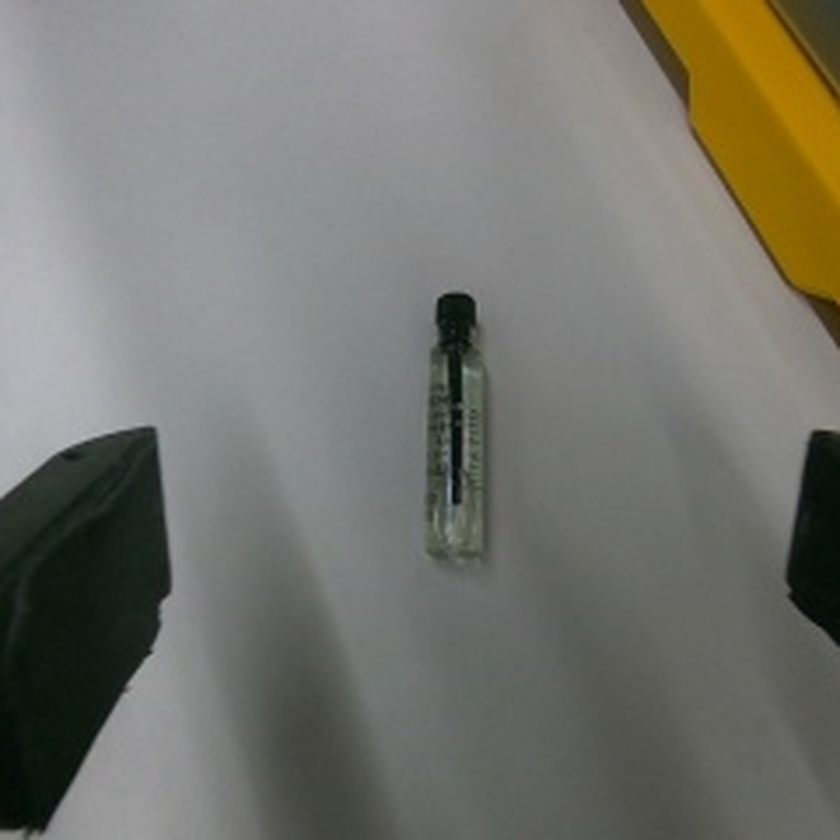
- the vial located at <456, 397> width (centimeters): 1.1
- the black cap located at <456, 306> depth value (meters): 0.151
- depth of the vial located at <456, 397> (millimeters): 145
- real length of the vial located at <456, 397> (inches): 2.0
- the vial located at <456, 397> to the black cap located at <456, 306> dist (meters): 0.019
